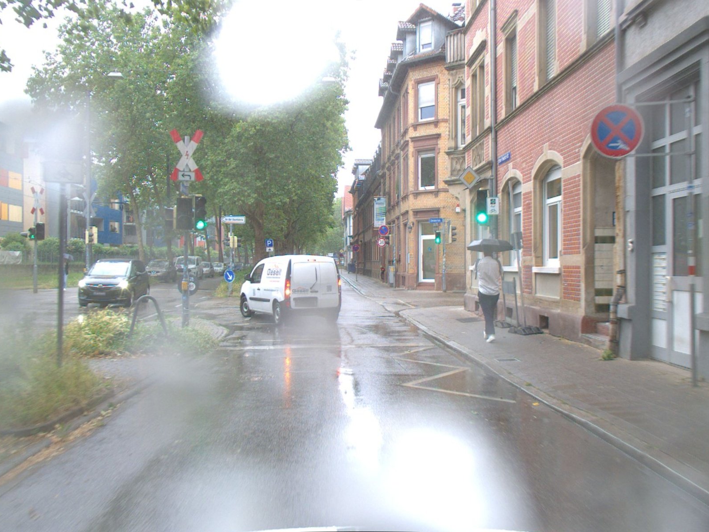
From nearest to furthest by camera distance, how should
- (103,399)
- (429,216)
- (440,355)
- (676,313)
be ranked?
1. (103,399)
2. (676,313)
3. (440,355)
4. (429,216)

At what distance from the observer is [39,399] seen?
6507 mm

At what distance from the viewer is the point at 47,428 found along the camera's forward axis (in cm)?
625

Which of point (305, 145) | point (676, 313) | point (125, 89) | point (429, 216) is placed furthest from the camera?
point (305, 145)

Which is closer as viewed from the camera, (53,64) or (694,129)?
(53,64)

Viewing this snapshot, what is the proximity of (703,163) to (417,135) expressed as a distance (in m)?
29.1

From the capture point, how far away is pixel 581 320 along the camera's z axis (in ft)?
40.6

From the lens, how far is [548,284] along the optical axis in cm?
1446

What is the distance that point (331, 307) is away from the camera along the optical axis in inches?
748

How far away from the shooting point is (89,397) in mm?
7491

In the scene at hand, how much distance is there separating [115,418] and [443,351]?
718 centimetres

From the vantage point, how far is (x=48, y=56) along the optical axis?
779cm

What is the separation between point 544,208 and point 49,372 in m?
10.8

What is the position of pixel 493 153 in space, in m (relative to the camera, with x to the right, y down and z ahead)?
(3.60, -2.76, 18.46)

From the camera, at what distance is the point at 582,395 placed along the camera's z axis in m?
8.19

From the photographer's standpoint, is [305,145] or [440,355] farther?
[305,145]

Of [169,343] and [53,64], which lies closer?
[53,64]

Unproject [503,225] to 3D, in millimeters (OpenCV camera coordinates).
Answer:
(3764, -974, 18053)

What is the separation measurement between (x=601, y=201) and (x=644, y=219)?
2.19 meters

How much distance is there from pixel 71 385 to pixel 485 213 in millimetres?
12398

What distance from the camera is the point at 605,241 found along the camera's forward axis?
12356mm

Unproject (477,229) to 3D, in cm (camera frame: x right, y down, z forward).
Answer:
(366, -103, 2122)

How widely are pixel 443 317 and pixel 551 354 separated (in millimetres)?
8494
